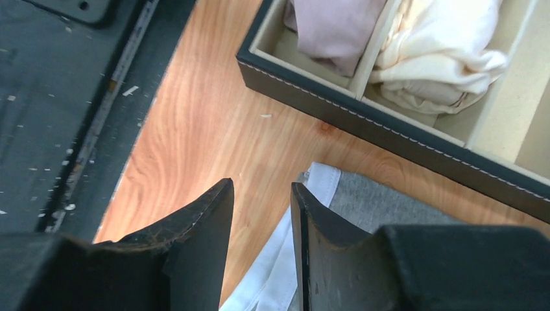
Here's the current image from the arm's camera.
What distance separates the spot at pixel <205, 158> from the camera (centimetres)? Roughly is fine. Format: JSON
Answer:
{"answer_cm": 18}
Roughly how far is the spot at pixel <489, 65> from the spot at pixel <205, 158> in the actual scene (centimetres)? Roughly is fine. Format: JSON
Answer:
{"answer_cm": 16}
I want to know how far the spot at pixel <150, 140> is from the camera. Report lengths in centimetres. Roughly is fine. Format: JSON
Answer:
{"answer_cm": 19}
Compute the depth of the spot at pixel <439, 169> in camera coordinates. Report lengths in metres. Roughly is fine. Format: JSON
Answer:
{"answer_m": 0.17}
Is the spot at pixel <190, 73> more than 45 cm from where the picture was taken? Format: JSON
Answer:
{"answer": false}
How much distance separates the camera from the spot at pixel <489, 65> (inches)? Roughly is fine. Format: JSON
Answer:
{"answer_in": 5}
